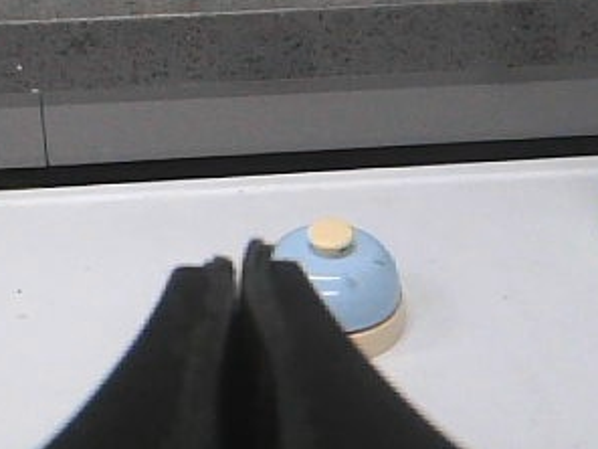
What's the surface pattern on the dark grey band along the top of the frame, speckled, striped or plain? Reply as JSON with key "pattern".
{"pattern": "speckled"}
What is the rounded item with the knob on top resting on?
the white surface
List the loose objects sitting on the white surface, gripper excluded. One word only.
bell
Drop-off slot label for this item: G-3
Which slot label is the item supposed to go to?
slot G-3
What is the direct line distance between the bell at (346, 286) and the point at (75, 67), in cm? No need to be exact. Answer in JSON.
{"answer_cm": 19}
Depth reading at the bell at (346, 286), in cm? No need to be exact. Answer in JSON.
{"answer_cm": 41}
